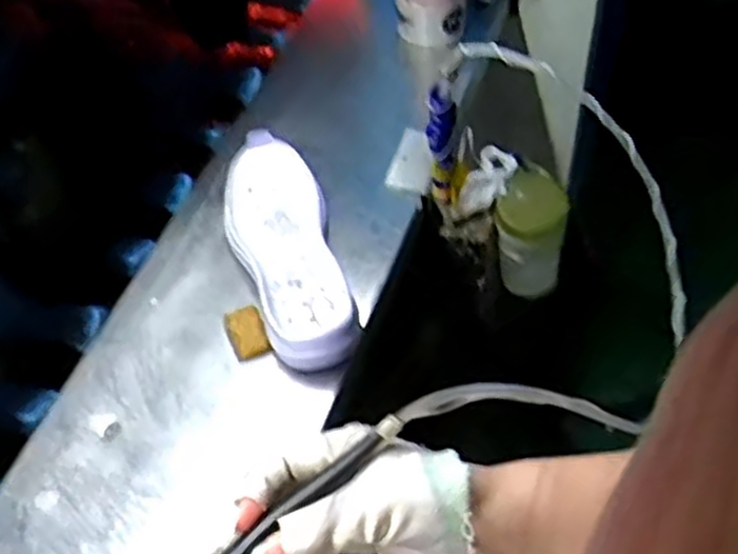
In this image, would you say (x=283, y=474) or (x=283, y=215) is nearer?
(x=283, y=474)

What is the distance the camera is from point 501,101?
1.099m

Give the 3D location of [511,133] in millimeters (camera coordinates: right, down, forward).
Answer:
(206, -208, 1156)

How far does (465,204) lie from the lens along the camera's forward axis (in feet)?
2.845

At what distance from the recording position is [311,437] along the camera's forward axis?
0.704 meters

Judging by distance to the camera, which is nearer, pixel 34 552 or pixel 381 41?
pixel 34 552

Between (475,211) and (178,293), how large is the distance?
1.075ft

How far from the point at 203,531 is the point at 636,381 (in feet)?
4.211

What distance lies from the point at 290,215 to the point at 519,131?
47.8 centimetres

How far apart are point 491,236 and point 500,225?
19mm

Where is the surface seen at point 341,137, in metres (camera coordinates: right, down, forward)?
(-0.034, -0.174, 1.004)

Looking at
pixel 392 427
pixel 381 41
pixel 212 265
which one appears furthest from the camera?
pixel 381 41

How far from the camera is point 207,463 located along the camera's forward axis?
681 millimetres

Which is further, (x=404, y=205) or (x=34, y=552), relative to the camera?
(x=404, y=205)

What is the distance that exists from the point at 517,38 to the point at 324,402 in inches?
24.85

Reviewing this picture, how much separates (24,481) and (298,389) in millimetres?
237

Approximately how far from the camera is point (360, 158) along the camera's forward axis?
97.6cm

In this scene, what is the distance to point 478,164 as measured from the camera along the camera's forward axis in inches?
34.91

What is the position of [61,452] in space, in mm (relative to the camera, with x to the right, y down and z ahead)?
(-260, 149, 689)

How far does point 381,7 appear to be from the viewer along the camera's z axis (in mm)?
1184

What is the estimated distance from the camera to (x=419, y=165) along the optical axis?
2.750ft

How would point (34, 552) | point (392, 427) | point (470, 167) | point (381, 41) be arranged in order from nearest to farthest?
point (392, 427) < point (34, 552) < point (470, 167) < point (381, 41)

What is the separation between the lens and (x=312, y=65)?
1.122 metres
